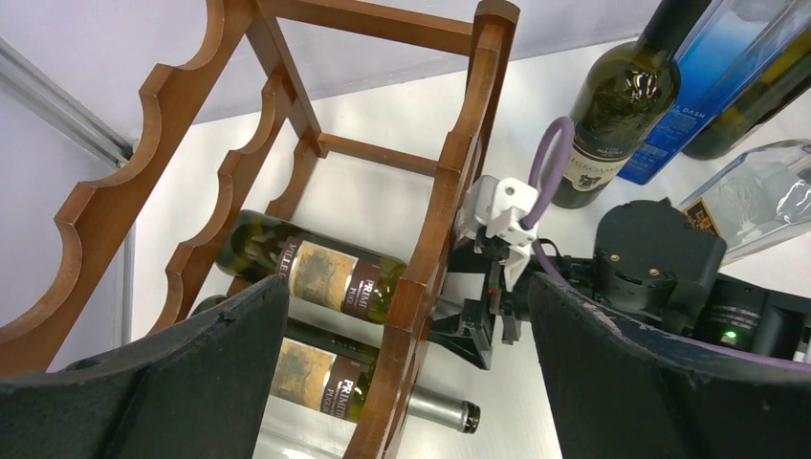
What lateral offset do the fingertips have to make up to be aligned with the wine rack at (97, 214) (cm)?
Close to 18.4 cm left.
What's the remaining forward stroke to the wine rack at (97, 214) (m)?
About 0.082 m, forward only.
